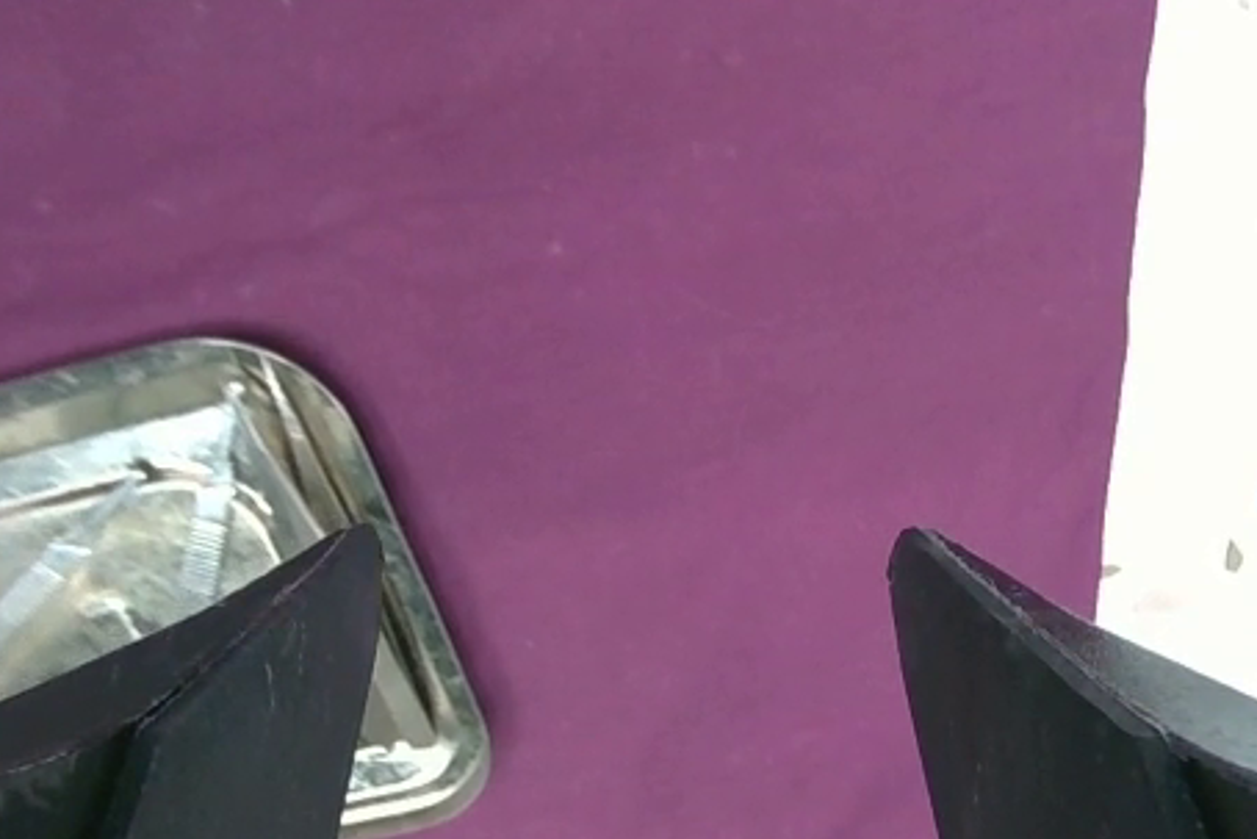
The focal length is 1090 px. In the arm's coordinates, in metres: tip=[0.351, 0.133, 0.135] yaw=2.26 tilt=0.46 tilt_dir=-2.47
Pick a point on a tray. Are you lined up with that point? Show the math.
Tray: pixel (65, 510)
Going straight down, the gripper lands at: (636, 297)
Gap right in the image ≈ -0.149 m
Gap up in the image ≈ -0.058 m
Image right, in the arm's axes = (cos(yaw), sin(yaw)) = (cos(2.26), sin(2.26)) = (-0.636, 0.772)
Image up, in the arm's axes = (-sin(yaw), cos(yaw)) = (-0.772, -0.636)
Move = gap right × image right + gap up × image up = -0.149 × (-0.636, 0.772) + (-0.058) × (-0.772, -0.636) = (0.140, -0.078) m
New position = tip + move = (0.351, 0.133) + (0.140, -0.078) = (0.491, 0.055) m
Distance to move = √(0.140² + (-0.078)²) = 0.160 m
Lined up (within 0.02 m)? 0.160 ≥ 0.02, so no
